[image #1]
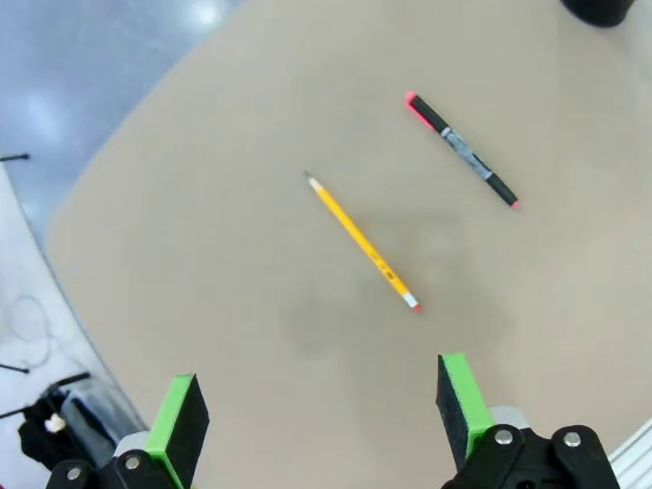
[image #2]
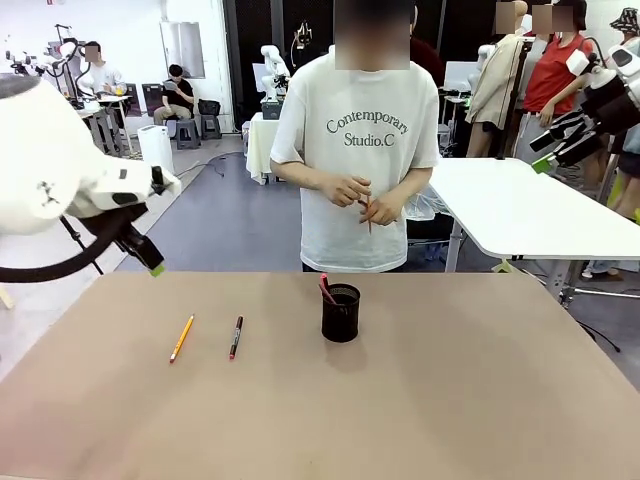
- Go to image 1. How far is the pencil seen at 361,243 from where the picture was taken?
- 368 millimetres, roughly.
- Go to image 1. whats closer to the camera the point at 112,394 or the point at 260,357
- the point at 260,357
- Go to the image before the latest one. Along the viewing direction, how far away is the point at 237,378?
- It's 401 millimetres away.
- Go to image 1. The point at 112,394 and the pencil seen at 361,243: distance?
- Looks like 1597 millimetres.
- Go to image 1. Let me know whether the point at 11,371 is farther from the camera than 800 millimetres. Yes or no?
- yes
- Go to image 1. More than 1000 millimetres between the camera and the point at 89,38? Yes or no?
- yes
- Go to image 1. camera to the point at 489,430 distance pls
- I'd say 98 millimetres.
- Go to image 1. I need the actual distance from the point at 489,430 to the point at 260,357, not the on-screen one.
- roughly 321 millimetres
